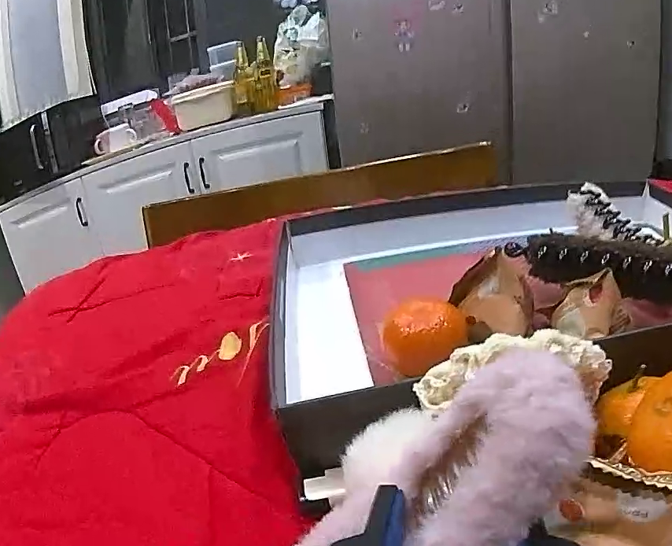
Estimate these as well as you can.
The z-distance from the camera to pixel <88, 333> is 344 mm.
The distance from the camera to pixel <331, 119> comes out to 1559 mm.
The camera is separated from pixel <592, 134> by 1151 mm.
Along the camera's viewing axis, pixel <346, 225> is 356 mm out.
Of pixel <324, 161> and pixel <426, 315>, the one nearer the lens is pixel <426, 315>.
The 3D distance between pixel <592, 278> and pixel <592, 134> comes to 1179 mm.
The range from the camera to pixel <592, 278> is 194 mm.
